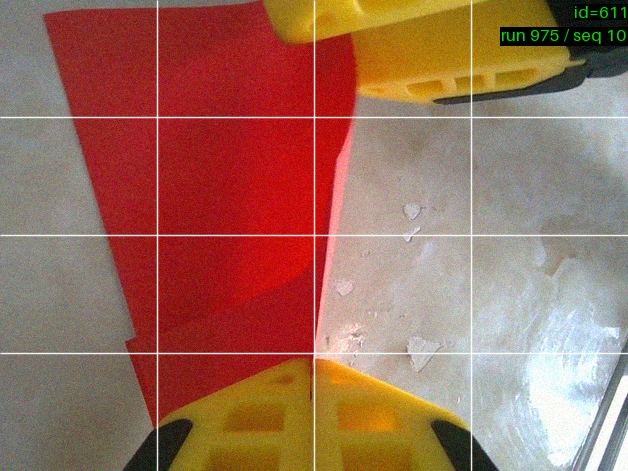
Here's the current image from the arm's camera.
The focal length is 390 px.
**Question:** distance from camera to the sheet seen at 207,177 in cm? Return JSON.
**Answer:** {"value_cm": 12.4}

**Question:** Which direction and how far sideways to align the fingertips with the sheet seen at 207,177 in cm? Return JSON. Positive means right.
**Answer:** {"right_cm": -3.3}

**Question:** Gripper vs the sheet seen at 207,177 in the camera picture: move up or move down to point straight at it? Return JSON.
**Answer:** {"value": "up"}

